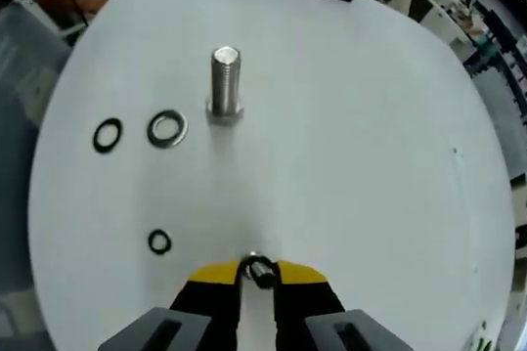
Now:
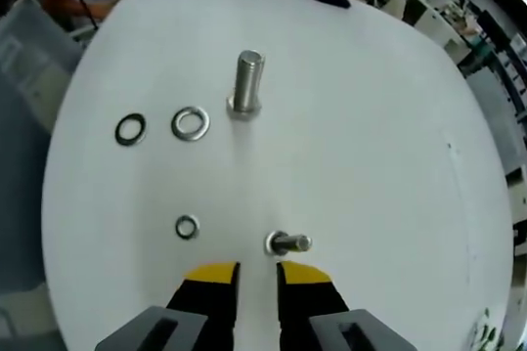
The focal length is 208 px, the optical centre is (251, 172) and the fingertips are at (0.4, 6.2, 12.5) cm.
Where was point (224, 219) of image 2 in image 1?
[199, 232]
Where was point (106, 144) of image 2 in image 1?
[84, 151]
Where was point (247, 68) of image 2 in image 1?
[223, 70]
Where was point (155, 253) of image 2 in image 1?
[130, 266]
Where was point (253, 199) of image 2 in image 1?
[233, 210]
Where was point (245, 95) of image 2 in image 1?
[224, 98]
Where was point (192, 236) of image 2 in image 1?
[166, 250]
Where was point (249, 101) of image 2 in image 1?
[229, 104]
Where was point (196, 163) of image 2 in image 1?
[171, 171]
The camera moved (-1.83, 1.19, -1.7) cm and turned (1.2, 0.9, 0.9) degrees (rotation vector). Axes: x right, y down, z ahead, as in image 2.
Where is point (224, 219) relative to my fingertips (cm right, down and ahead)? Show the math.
Same point in image 1: (199, 232)
Lens distortion: too large to triangulate
Depth ≈ 15.6 cm
Right of the camera = (x - centre x) × depth / focal length = (224 - 251) × 15.6 / 208 = -2.0 cm
Down from the camera = (y - centre y) × depth / focal length = (219 - 172) × 15.6 / 208 = 3.5 cm
From the fingertips = (right, down, depth) - fingertips = (-2.0, 3.5, 15.6) - (0.4, 6.2, 12.5) = (-2.4, -2.7, 3.1) cm
Would the fingertips close on that exact spot? no
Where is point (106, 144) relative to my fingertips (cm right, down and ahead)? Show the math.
Same point in image 1: (84, 151)
Lens distortion: too large to triangulate
Depth ≈ 16.2 cm
Right of the camera ≈ -13.8 cm
Down from the camera ≈ -2.7 cm
From the fingertips = (right, down, depth) - fingertips = (-13.8, -2.7, 16.2) - (0.4, 6.2, 12.5) = (-14.2, -8.9, 3.7) cm
Would the fingertips close on that exact spot? no
